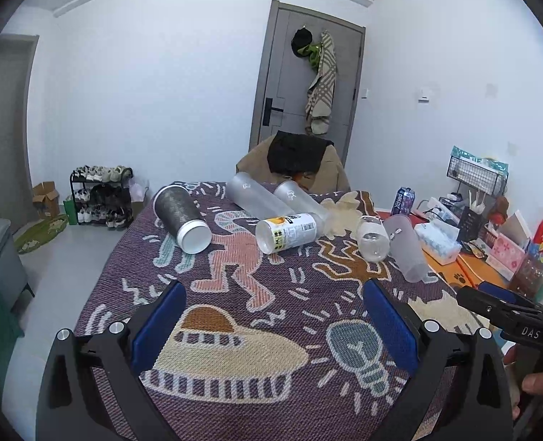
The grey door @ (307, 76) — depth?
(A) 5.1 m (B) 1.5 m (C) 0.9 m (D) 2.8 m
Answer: B
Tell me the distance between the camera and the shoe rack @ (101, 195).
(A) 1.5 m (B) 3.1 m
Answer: A
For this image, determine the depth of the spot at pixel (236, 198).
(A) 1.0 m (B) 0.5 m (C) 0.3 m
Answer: B
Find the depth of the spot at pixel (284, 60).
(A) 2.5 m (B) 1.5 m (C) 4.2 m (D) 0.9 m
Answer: B
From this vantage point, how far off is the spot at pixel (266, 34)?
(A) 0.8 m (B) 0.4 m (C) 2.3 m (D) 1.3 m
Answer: D
